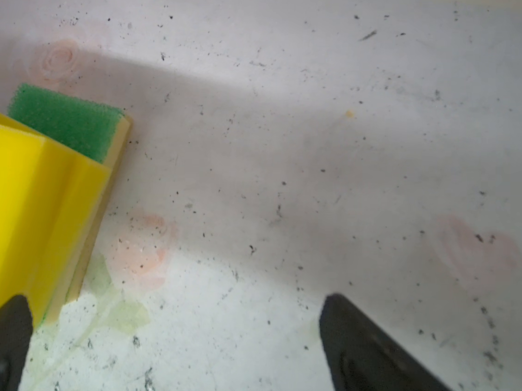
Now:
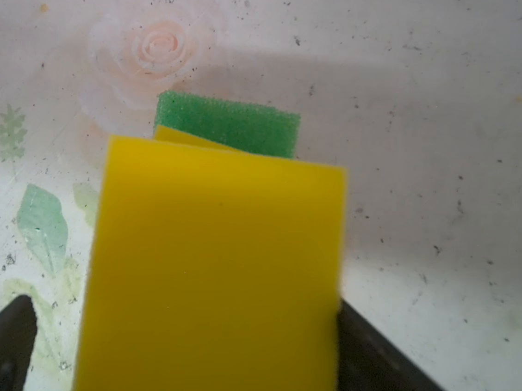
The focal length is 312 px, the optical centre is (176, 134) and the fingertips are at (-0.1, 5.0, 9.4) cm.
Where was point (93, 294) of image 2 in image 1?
out of view
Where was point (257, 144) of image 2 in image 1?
[78, 133]
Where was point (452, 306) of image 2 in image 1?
[258, 305]
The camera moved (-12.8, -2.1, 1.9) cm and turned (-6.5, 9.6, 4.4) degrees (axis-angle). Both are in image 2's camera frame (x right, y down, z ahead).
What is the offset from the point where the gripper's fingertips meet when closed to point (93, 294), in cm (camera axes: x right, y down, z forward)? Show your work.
Match in image 1: out of view, so can't triangulate
Estimated depth ≈ 9.0 cm
Right of the camera ≈ -2.4 cm
Down from the camera ≈ 4.3 cm
Offset = (right, down, depth) - fingertips = (-2.4, 4.3, 9.0) - (-0.1, 5.0, 9.4) = (-2.3, -0.7, -0.4) cm
Would closing now pinch that exact spot? maybe
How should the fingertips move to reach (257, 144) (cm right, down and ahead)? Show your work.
Match in image 1: (78, 133)
Lens distortion: small
With the camera's turn undone = (78, 133) rotated by (6.5, -9.6, -4.4) degrees = (15, 106)
Disparity in x = 15 - 257 = -242 px
Pixels from centre = 15 - 176 = -161 px
Depth = (focal length · move right - pixels from centre · move ahead) / disparity = (312 · (-12.8) - (-161) · 1.9) / (-242) = (-3993.6 - (-305.9)) / (-242) = -3687.7 / (-242) = 15.2 cm
Right of the camera = (x - centre x) · depth / focal length = (257 - 176) · 15.2 / 312 = 3.9 cm
Down from the camera = (y - centre y) · depth / focal length = (144 - 134) · 15.2 / 312 = 0.5 cm
Offset = (right, down, depth) - fingertips = (3.9, 0.5, 15.2) - (-0.1, 5.0, 9.4) = (4.0, -4.5, 5.8) cm
Would closing now pinch that exact spot? no
